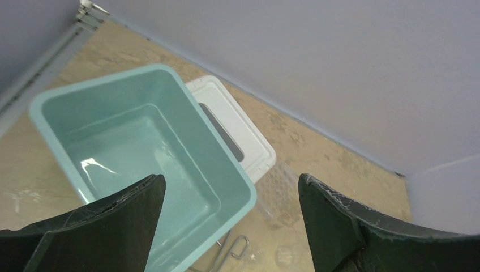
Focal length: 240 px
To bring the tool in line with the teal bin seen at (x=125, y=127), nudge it left.
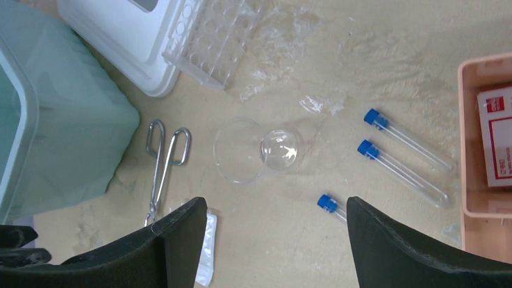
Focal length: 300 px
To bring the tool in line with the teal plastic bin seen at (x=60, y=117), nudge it left.
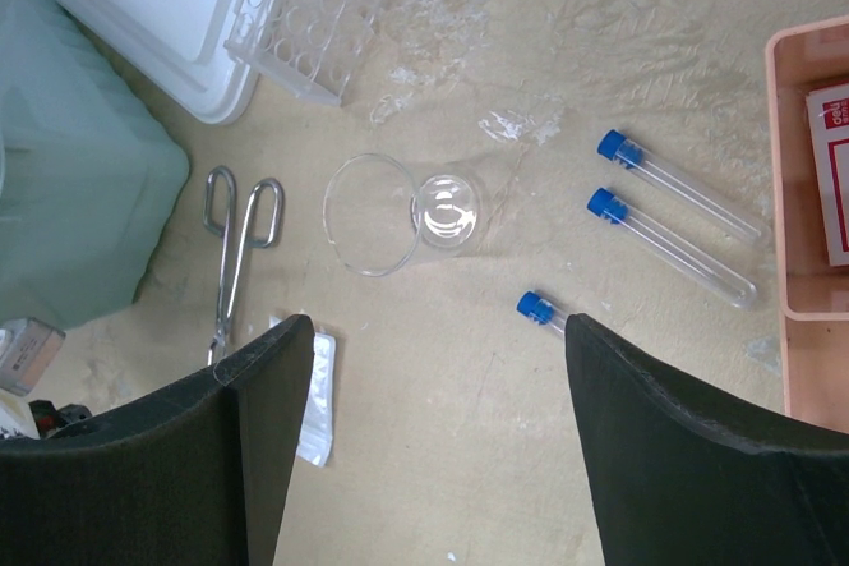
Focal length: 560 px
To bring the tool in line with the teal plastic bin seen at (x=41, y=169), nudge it left.
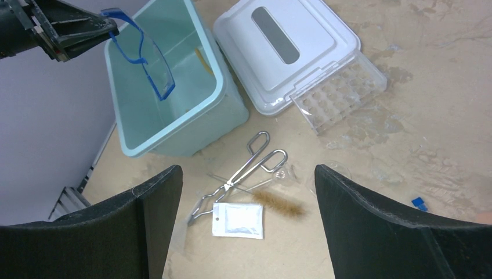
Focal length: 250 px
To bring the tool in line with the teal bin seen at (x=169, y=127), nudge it left.
